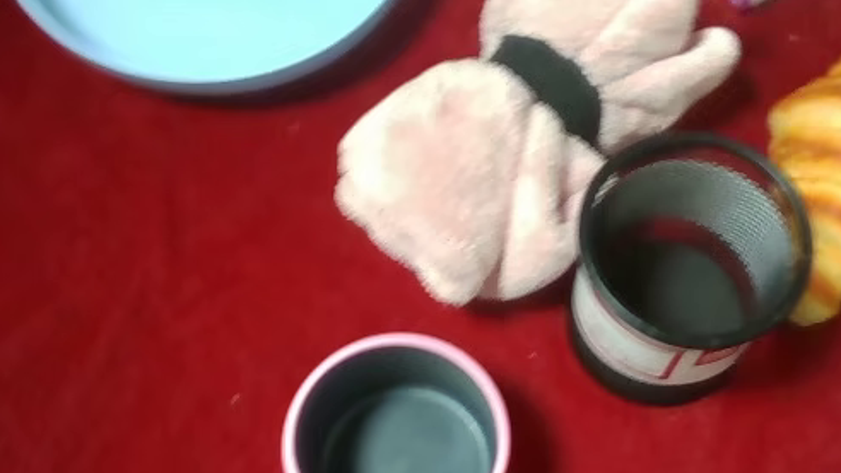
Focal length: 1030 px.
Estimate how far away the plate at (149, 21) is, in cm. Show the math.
True span ≈ 17.3 cm
Edge pixels: (29, 17), (399, 17)
Span in the image = 399 − 29 = 370 px
Distance from the camera = focal length × true span / span in the image = 1030 × 17.3 / 370 = 48.2 cm
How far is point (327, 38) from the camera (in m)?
0.49
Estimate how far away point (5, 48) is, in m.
0.52
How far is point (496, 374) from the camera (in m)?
0.47
